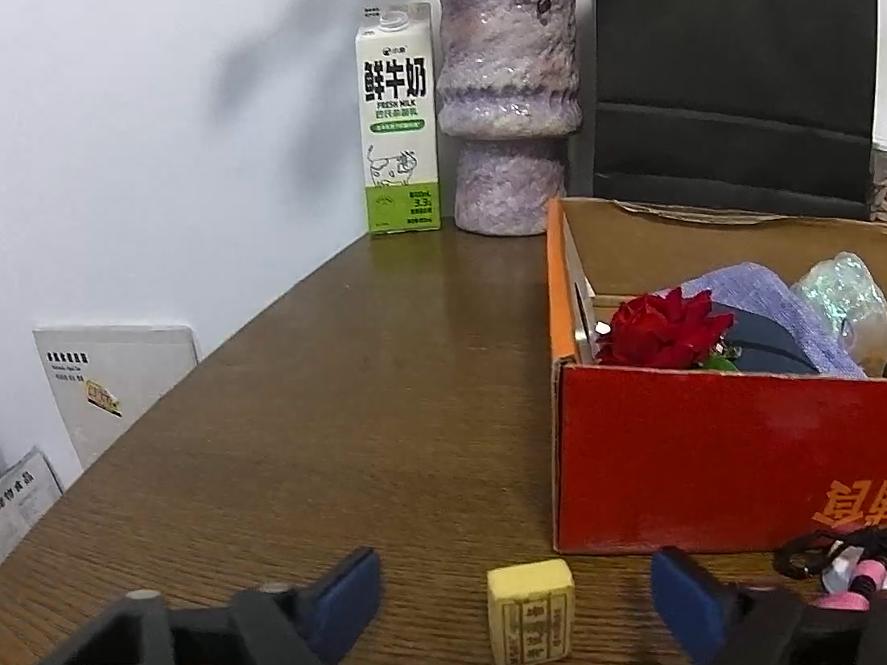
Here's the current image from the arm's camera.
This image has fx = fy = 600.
When the milk carton located at (x=393, y=39) is moved over to the orange cardboard box located at (x=693, y=460), does it end up farther from the camera or closer to it? Answer: Closer.
Would the gripper, opening to 4 centimetres, be wide enough for the small yellow block located at (x=528, y=599)? Reply YES or NO. Answer: YES.
Please say whether the small yellow block located at (x=528, y=599) appears left or right of the orange cardboard box located at (x=693, y=460) in the photo. Answer: Left.
The red flower located at (x=671, y=330) stays where it is. Does the milk carton located at (x=393, y=39) need to be moved left or right to reach it? Answer: Right.
